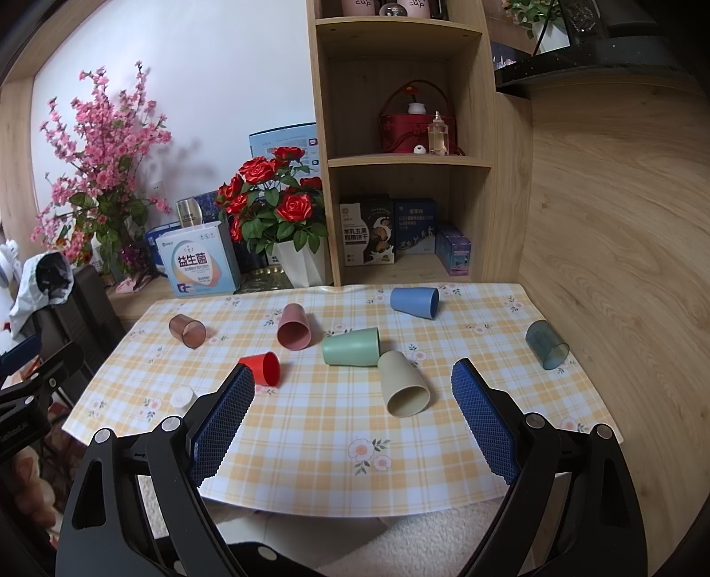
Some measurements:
estimated depth of point (117,260): 925 millimeters
depth to the worktop at (337,453): 359 millimeters
the red cup at (262,367) depth value: 448 millimeters
depth diff point (491,323) - point (256,365): 131 millimeters
point (451,398) observed depth: 426 millimeters
sensor-to-point (223,351) distance: 575 millimeters
closest between point (406,363) and point (278,288): Point (406,363)
distance from the red cup at (262,367) to the worktop at (337,453): 194 millimeters
